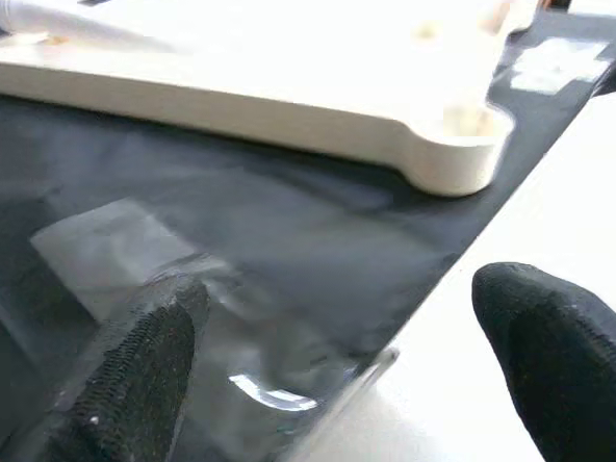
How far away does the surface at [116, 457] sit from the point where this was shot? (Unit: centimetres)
Around 5.8 cm.

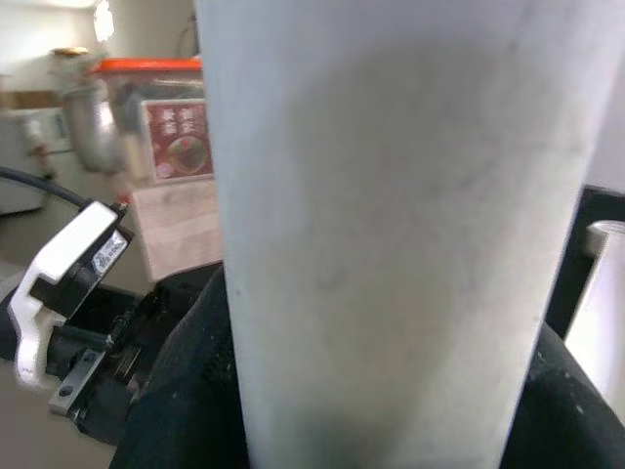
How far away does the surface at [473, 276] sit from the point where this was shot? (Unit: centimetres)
Around 4.9 cm.

